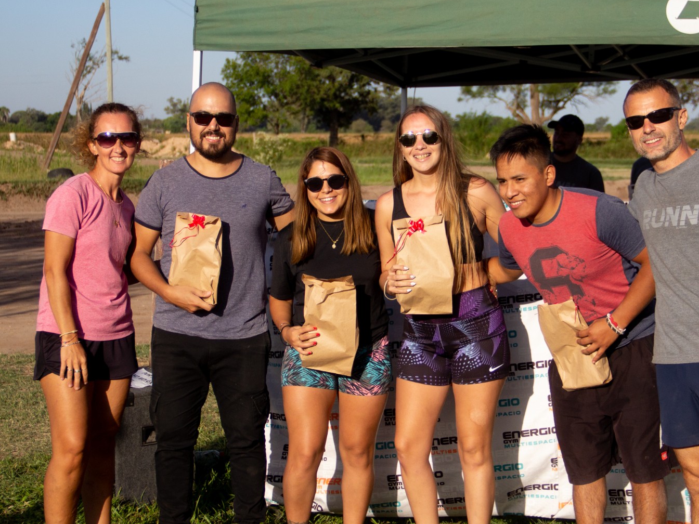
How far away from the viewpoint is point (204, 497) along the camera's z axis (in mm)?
4233

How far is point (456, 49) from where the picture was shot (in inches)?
219

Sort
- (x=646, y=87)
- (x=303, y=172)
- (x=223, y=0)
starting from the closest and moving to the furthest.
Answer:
1. (x=646, y=87)
2. (x=303, y=172)
3. (x=223, y=0)

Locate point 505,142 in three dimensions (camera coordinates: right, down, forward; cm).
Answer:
(60, -46, 297)

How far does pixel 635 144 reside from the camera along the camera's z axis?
107 inches

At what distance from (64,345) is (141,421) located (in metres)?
1.13

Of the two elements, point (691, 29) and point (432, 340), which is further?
point (691, 29)

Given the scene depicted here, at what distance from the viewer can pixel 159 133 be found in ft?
193

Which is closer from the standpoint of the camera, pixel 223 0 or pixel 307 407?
pixel 307 407

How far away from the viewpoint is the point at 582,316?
2.95 m

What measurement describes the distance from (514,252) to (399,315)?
919mm

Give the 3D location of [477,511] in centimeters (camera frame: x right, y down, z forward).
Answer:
(52, 101, 312)

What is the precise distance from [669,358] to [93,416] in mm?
2304

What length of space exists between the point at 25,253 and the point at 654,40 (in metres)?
12.9

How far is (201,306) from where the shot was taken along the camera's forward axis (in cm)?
317

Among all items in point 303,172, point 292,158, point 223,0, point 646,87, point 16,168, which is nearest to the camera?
point 646,87

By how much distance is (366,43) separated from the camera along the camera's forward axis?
4.00 meters

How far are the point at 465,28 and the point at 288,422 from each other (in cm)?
217

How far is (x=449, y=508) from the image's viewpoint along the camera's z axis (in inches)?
153

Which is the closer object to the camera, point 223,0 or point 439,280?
point 439,280

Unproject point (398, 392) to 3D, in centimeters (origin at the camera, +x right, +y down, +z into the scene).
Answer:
(20, 54, 319)

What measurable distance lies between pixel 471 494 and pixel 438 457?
2.41 feet

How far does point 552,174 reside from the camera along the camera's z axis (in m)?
2.97
